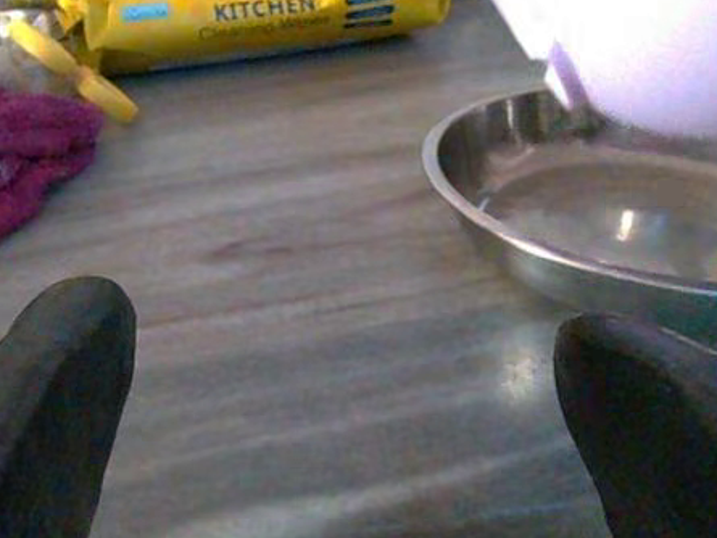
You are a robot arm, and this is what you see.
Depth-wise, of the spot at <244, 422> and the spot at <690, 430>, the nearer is the spot at <690, 430>.
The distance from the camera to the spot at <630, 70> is one hundred thirty-nine millimetres.
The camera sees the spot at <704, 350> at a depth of eighty-three millimetres.
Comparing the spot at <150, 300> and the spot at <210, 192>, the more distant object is the spot at <210, 192>.
